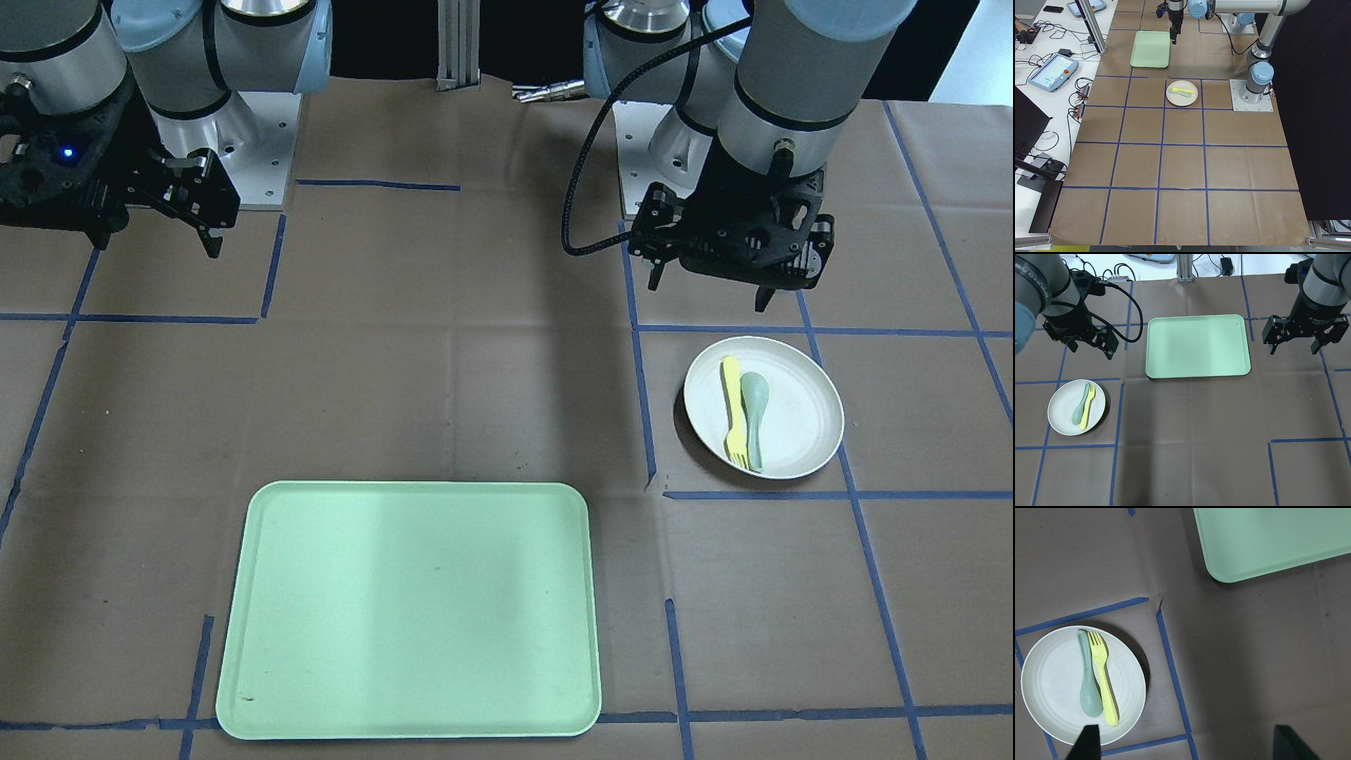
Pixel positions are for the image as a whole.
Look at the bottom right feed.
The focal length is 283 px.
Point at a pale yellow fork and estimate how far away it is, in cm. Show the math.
Location: (1104, 684)
Endpoints: (1096, 631), (1113, 726)
Span in pixels = √((1113 - 1096)² + (726 - 631)²) = 97 px
Real span ≈ 16.0 cm
Distance from the camera = focal length × real span / span in pixels = 283 × 16.0 / 97 = 46.7 cm
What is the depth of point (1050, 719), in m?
0.475
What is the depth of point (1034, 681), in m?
0.461
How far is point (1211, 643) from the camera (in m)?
0.441
